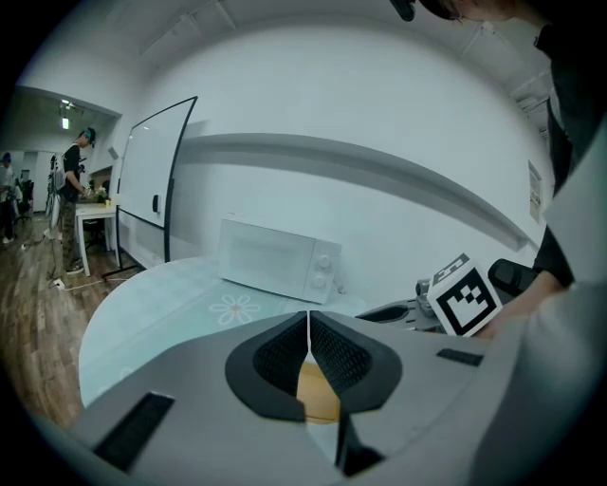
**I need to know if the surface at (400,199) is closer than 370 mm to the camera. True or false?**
false

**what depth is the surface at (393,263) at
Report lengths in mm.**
799 mm

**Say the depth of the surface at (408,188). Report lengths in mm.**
720 mm

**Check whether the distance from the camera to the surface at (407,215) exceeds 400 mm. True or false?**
true

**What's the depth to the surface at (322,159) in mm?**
785 mm

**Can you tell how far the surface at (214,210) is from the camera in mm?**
960 mm

